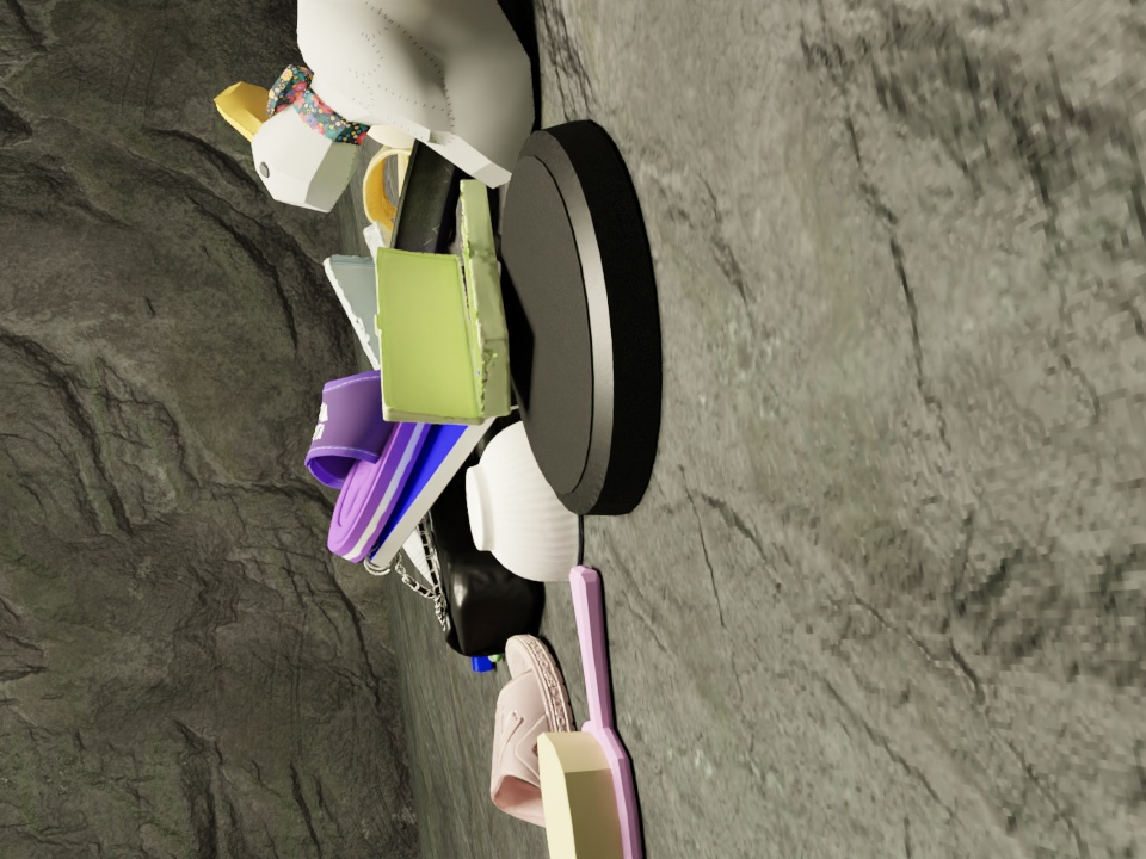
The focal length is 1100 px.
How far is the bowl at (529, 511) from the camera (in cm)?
76.8
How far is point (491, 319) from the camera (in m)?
0.827
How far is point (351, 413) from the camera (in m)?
0.860
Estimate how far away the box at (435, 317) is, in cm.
73.0
